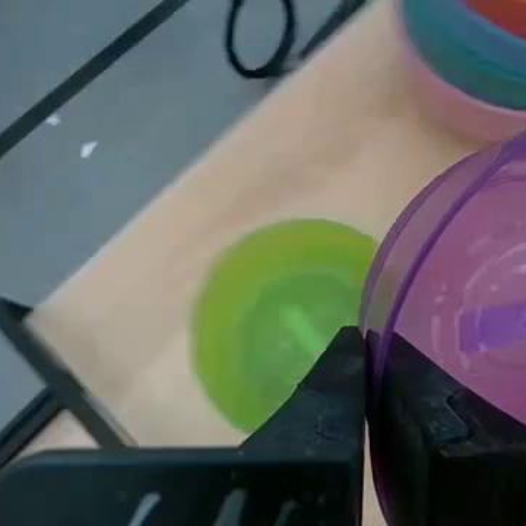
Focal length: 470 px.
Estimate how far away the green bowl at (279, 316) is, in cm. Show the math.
Real size ≈ 12.6 cm
Edges: (202, 383), (347, 227)
Size in the image = √((347 − 202)² + (383 − 227)²) = 213 px
Distance = focal length × real size / size in the image = 470 × 12.6 / 213 = 27.8 cm
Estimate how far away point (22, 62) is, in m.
1.544
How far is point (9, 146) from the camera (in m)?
1.452
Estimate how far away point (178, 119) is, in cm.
145.7
